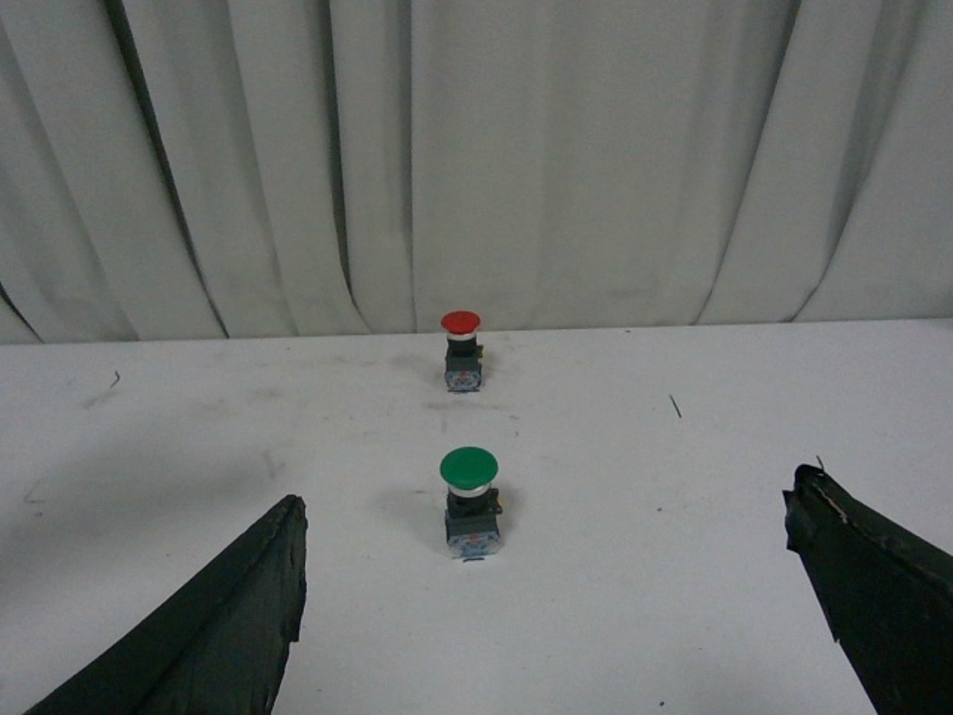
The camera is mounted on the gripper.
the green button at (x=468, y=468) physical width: 4 cm
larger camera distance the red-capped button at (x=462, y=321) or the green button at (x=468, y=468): The red-capped button
